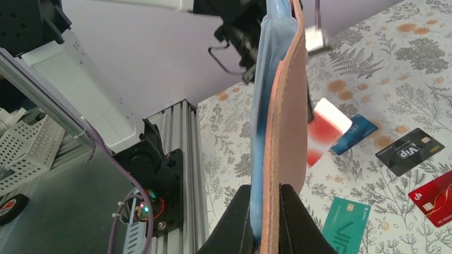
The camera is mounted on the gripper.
A graduated filter darkens the photo progressively toward its top edge. Which of the red rectangular card near [446, 198] or the black rectangular card near [411, 150] gets darkened more?
a: the red rectangular card b: the black rectangular card
-> b: the black rectangular card
Does a rightward nudge carry the red rectangular card near [446, 198] away from the centre or toward the centre of the image?
a: away from the centre b: toward the centre
-> a: away from the centre
